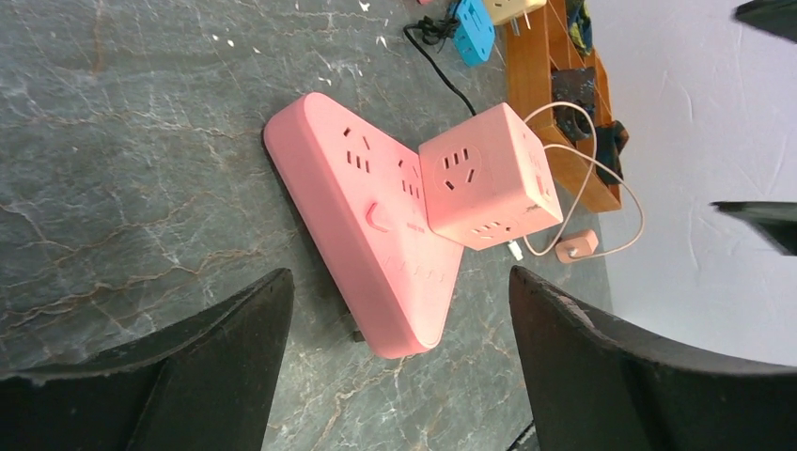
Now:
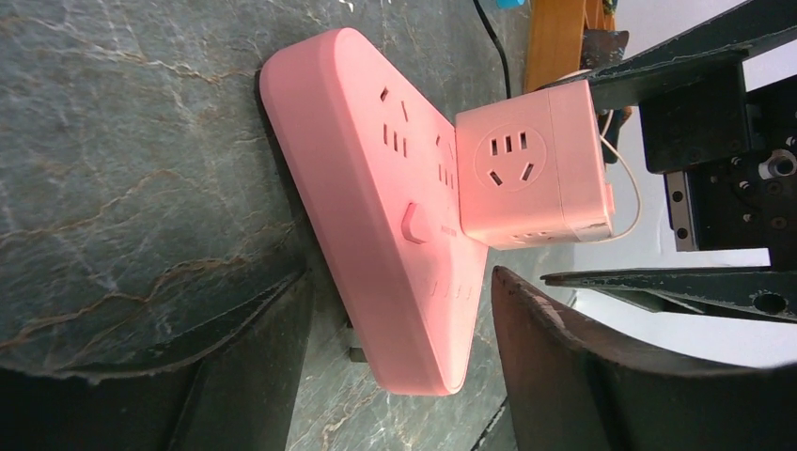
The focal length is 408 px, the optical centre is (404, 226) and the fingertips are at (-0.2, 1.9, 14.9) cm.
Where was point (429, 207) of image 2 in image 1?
[392, 207]
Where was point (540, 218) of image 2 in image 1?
[484, 208]
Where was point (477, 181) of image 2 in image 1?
[437, 190]
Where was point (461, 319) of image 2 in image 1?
[435, 295]
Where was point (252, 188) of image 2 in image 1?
[264, 205]
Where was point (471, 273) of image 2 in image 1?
[443, 263]
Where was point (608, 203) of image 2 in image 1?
[540, 190]
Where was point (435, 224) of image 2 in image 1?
[400, 220]
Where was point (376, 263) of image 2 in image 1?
[351, 247]
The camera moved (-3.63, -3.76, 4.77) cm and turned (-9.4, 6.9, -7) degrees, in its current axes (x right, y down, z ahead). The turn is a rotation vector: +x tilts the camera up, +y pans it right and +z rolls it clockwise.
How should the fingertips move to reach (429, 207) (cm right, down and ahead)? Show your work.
In image 1: (392, 207)
Lens distortion: small
Without the rotation = (392, 207) rotated by (9.4, -6.9, 7) degrees = (348, 134)
Parallax in x = 348 - 429 = -81 px
Pixels from centre = 348 - 404 = -56 px
Depth = (focal length * move right - pixels from centre * move ahead) / parallax = (408 * (-3.63) - (-56) * 4.77) / (-81) = (-1481.04 - (-267.12)) / (-81) = -1213.92 / (-81) = 15.0 cm
Right of the camera = (x - centre x) * depth / focal length = (429 - 404) * 15.0 / 408 = 0.9 cm
Down from the camera = (y - centre y) * depth / focal length = (207 - 226) * 15.0 / 408 = -0.7 cm
Offset = (right, down, depth) - fingertips = (0.9, -0.7, 15.0) - (-0.2, 1.9, 14.9) = (1.1, -2.6, 0.1) cm
Between the fingers? no
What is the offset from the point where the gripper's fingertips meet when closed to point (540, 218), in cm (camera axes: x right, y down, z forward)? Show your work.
In image 1: (484, 208)
Lens distortion: small
Without the rotation = (484, 208) rotated by (9.4, -6.9, 7) degrees = (441, 148)
Parallax in x = 441 - 540 = -99 px
Pixels from centre = 441 - 404 = 37 px
Depth = (focal length * move right - pixels from centre * move ahead) / parallax = (408 * (-3.63) - 37 * 4.77) / (-99) = (-1481.04 - 176.49) / (-99) = -1657.53 / (-99) = 16.7 cm
Right of the camera = (x - centre x) * depth / focal length = (540 - 404) * 16.7 / 408 = 5.6 cm
Down from the camera = (y - centre y) * depth / focal length = (218 - 226) * 16.7 / 408 = -0.3 cm
Offset = (right, down, depth) - fingertips = (5.6, -0.3, 16.7) - (-0.2, 1.9, 14.9) = (5.8, -2.2, 1.8) cm
Between the fingers? no
